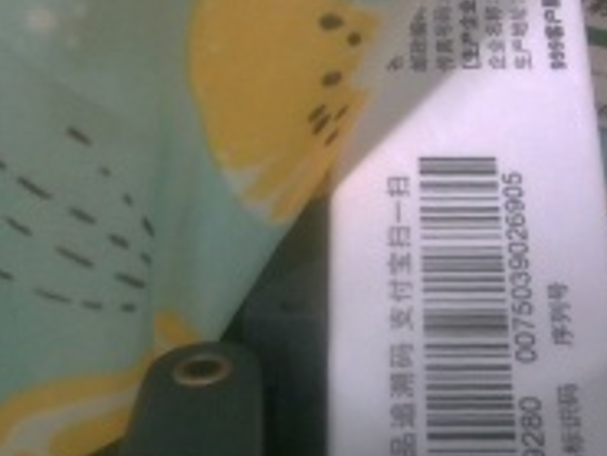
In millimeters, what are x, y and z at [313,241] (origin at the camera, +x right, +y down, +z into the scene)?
(1, 1, 70)

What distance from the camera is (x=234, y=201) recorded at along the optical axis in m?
0.065

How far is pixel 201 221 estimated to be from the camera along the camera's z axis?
0.068m

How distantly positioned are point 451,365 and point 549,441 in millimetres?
10

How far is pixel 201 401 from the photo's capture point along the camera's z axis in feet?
0.215

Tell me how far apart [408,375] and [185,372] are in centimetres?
2.2

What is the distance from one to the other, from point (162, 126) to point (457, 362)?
0.033m

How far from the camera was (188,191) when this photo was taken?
0.218 ft

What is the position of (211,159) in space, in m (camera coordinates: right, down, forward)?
(-0.008, -0.006, 0.064)

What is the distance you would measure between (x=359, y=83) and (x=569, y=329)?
0.028 m

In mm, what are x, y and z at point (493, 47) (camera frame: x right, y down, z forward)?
(19, -18, 68)

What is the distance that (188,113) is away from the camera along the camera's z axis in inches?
2.44

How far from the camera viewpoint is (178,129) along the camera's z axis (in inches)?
2.49

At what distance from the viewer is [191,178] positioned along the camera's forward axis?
0.066 metres

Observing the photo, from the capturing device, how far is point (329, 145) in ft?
0.208

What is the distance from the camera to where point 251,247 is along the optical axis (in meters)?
0.067
